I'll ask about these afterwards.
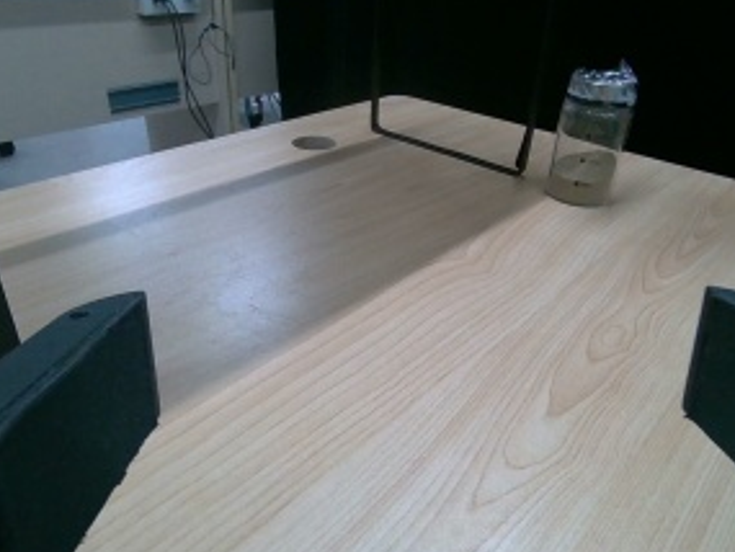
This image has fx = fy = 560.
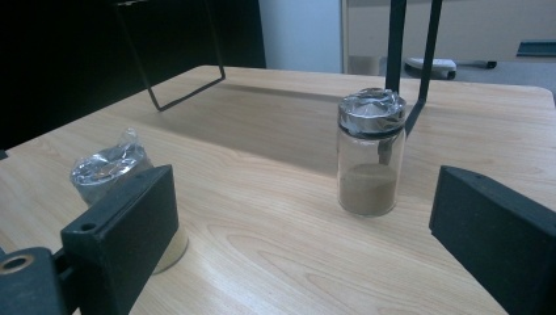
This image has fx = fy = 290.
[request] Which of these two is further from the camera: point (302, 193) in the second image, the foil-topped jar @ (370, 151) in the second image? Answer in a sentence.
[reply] Point (302, 193) in the second image lies farther out.
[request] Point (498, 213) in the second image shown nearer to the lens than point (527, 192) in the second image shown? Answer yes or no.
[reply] Yes.
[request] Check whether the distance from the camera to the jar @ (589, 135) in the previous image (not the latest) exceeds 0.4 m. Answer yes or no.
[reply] Yes.
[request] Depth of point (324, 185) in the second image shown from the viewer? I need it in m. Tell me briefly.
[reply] Approximately 0.366 m.
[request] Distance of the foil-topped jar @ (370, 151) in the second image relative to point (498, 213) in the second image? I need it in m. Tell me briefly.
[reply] 0.198 m
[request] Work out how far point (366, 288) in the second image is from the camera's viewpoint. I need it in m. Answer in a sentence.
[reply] It's roughly 0.244 m from the lens.
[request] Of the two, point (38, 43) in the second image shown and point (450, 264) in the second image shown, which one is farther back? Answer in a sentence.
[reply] My answer is point (38, 43) in the second image shown.
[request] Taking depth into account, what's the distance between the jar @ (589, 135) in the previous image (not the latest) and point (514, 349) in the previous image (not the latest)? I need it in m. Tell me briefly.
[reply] Around 0.286 m.
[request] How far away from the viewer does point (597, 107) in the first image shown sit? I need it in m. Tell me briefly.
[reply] Depth: 0.538 m.
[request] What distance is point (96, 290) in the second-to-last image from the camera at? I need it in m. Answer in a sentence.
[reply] The depth is 0.404 m.
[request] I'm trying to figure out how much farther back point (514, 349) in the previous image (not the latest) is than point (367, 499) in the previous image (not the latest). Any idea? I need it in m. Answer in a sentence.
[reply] My estimate is 0.104 m.
